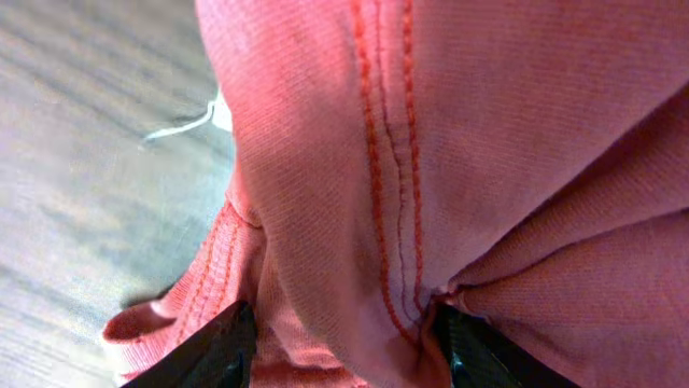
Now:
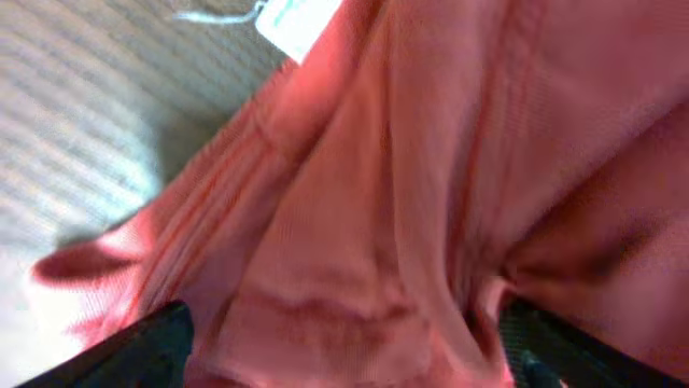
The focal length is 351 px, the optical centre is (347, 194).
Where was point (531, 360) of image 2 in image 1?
on the gripper
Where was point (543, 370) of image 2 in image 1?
on the gripper
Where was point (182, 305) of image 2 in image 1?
on the gripper
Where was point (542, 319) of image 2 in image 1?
on the gripper
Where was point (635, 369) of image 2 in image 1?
on the gripper
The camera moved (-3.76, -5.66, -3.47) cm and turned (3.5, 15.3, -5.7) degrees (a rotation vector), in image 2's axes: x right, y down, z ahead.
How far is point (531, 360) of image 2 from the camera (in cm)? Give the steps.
Match in image 1: it moves with the camera, so can't triangulate
Depth ~ 8.3 cm
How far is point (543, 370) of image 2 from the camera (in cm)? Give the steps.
Match in image 1: it moves with the camera, so can't triangulate
Depth ~ 8.0 cm
